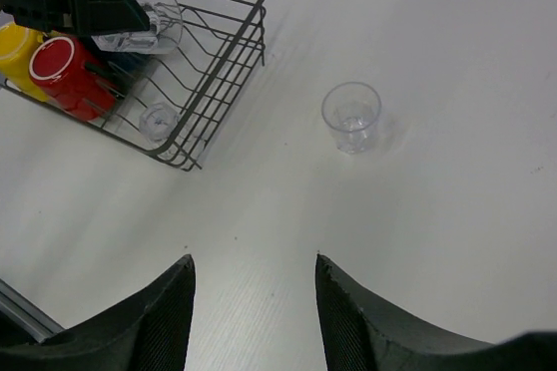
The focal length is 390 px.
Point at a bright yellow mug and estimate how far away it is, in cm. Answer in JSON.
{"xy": [13, 44], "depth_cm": 54.2}
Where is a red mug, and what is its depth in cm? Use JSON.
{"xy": [59, 64], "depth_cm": 50.2}
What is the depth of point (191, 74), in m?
0.581
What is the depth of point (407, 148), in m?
0.460
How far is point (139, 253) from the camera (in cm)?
50.9
